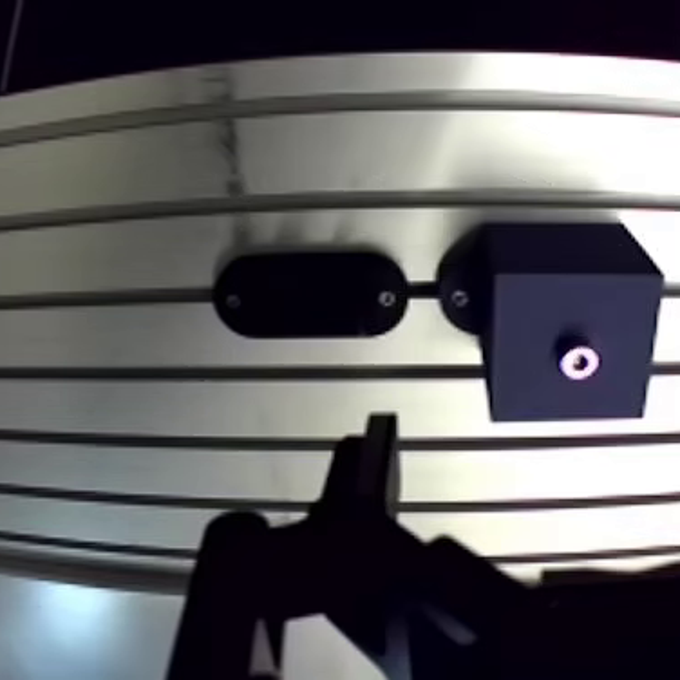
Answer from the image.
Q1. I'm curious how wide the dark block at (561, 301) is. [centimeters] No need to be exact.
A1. 7 centimeters

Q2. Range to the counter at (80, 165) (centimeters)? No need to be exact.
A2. 33 centimeters

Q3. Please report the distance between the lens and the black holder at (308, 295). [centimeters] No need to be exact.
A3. 35 centimeters

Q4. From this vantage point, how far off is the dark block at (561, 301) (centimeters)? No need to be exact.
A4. 29 centimeters

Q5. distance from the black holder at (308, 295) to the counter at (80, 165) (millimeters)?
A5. 147 millimeters

